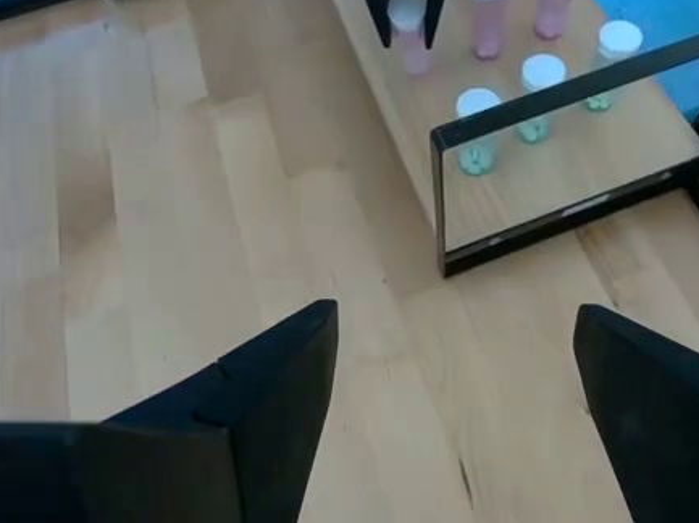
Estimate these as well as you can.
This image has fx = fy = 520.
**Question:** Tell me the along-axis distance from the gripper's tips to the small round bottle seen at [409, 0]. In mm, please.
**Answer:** 274 mm

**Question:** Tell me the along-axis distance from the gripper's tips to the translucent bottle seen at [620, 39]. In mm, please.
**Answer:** 251 mm

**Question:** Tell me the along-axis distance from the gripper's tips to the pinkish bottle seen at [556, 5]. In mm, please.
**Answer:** 322 mm

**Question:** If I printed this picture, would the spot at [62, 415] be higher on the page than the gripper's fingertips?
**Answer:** no

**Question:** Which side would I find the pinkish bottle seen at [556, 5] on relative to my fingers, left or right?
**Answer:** right

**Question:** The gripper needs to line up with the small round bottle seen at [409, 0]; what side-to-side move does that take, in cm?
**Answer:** 1.3 cm left

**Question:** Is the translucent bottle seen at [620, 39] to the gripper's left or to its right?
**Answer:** right

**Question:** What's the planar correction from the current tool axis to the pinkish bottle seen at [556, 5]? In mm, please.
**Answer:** 95 mm right, 85 mm up

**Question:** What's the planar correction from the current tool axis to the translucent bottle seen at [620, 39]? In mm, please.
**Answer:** 120 mm right, 61 mm up

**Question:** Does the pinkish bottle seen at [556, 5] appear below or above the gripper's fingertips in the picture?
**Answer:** above

